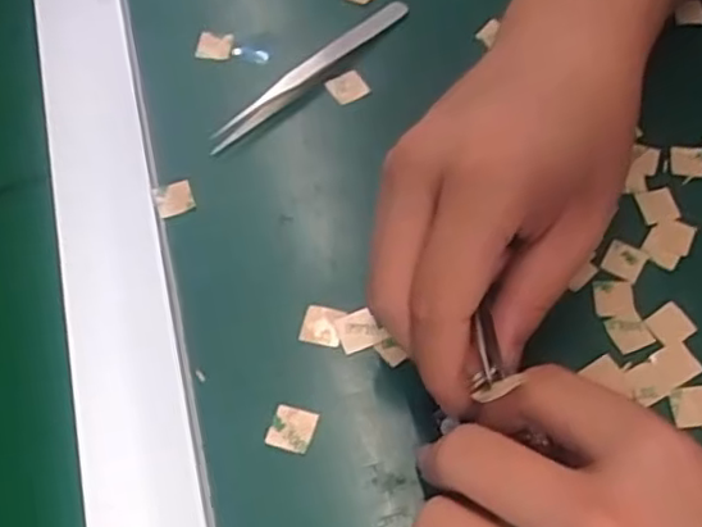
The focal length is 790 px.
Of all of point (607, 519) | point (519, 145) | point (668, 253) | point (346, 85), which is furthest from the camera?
point (346, 85)

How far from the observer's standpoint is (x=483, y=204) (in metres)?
0.229

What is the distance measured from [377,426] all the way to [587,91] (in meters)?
0.137

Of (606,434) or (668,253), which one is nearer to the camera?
(606,434)

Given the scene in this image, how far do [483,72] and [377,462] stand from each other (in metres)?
0.140

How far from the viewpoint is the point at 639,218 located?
0.324 meters

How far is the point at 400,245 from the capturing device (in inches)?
9.73

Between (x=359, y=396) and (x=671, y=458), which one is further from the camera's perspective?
(x=359, y=396)

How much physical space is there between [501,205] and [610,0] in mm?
102

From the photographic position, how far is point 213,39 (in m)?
0.380

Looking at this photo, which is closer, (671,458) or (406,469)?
(671,458)

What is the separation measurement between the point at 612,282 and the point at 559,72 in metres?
0.094

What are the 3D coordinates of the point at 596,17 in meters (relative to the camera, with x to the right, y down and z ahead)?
(0.086, -0.086, 0.276)

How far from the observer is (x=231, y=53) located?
1.234 feet

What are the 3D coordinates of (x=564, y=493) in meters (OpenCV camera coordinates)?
(0.054, 0.058, 0.195)

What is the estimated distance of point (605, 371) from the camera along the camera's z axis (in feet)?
0.961

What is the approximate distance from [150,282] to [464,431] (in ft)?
1.248

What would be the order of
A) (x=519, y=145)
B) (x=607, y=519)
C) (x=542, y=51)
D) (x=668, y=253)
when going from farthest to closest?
(x=668, y=253) → (x=542, y=51) → (x=519, y=145) → (x=607, y=519)

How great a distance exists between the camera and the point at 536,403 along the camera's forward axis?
22.4 centimetres

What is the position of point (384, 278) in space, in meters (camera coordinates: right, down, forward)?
(0.011, 0.005, 0.253)

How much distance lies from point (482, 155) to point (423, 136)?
0.93 inches

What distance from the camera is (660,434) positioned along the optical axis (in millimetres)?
199

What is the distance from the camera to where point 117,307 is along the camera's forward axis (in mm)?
558
